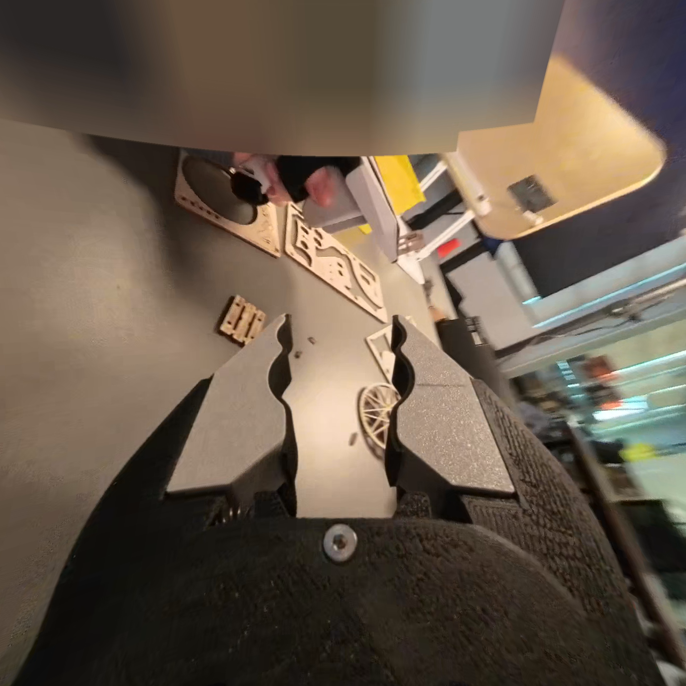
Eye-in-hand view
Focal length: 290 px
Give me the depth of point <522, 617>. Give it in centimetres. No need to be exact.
4 cm.

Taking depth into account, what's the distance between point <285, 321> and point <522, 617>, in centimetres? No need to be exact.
roughly 11 cm

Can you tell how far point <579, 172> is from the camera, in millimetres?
Looks like 430 mm.

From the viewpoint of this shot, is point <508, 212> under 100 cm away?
Yes

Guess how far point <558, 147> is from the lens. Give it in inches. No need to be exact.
Point <558, 147> sits about 18 in away.

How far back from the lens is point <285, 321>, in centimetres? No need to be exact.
The depth is 13 cm.

